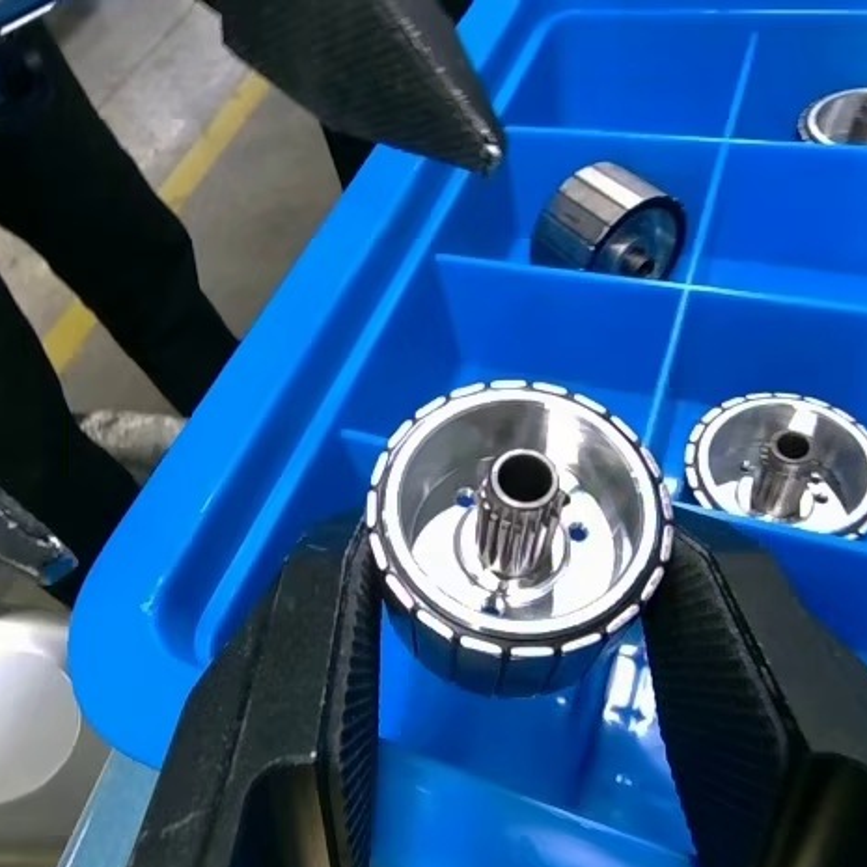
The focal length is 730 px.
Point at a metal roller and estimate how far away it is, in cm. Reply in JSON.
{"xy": [519, 511], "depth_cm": 8.2}
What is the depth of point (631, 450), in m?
0.091
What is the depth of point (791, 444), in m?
0.146
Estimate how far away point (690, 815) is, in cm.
8.0
